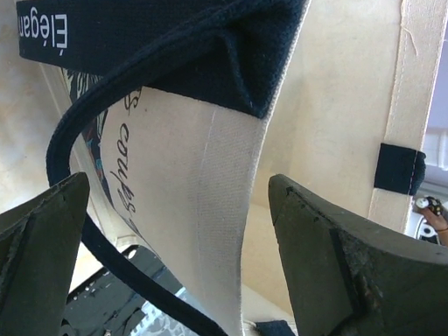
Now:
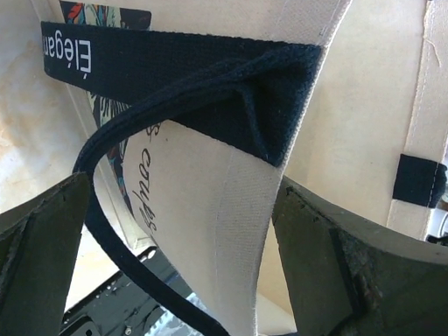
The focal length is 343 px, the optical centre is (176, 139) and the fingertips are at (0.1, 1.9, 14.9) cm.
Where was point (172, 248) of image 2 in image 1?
[152, 230]
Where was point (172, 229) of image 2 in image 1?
[152, 207]
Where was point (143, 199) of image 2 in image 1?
[122, 178]
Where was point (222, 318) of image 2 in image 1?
[208, 308]
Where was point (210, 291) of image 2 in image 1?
[193, 275]
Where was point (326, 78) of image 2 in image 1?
[306, 69]
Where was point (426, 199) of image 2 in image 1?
[406, 186]
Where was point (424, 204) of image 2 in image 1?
[405, 192]
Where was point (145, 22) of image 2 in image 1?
out of view
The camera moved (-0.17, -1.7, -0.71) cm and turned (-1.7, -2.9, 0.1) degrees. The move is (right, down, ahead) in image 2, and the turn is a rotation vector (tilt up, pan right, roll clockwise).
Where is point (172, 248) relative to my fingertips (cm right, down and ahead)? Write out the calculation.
Same point in image 1: (152, 230)
Lens distortion: small
Corrected for the turn = (152, 230) rotated by (1.7, 2.9, -0.1) degrees = (170, 219)
Disparity in y = 219 - 248 = -29 px
Pixels from centre = 219 - 139 = 80 px
Depth = (focal length * move down - pixels from centre * move ahead) / disparity = (343 * (-1.7) - 80 * (-0.71)) / (-29) = (-583.1 - (-56.8)) / (-29) = -526.3 / (-29) = 18.1 cm
Right of the camera = (x - centre x) * depth / focal length = (172 - 176) * 18.1 / 343 = -0.2 cm
Down from the camera = (y - centre y) * depth / focal length = (248 - 139) * 18.1 / 343 = 5.8 cm
From the fingertips = (right, down, depth) - fingertips = (-0.2, 5.8, 18.1) - (0.1, 1.9, 14.9) = (-0.3, 3.9, 3.2) cm
Between the fingers? no
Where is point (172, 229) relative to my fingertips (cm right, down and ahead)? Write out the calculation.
Same point in image 1: (152, 207)
Lens distortion: small
Corrected for the turn = (152, 207) rotated by (1.7, 2.9, -0.1) degrees = (170, 196)
Disparity in y = 196 - 229 = -33 px
Pixels from centre = 196 - 139 = 57 px
Depth = (focal length * move down - pixels from centre * move ahead) / disparity = (343 * (-1.7) - 57 * (-0.71)) / (-33) = (-583.1 - (-40.47)) / (-33) = -542.63 / (-33) = 16.4 cm
Right of the camera = (x - centre x) * depth / focal length = (172 - 176) * 16.4 / 343 = -0.2 cm
Down from the camera = (y - centre y) * depth / focal length = (229 - 139) * 16.4 / 343 = 4.3 cm
From the fingertips = (right, down, depth) - fingertips = (-0.2, 4.3, 16.4) - (0.1, 1.9, 14.9) = (-0.3, 2.4, 1.5) cm
Between the fingers? no
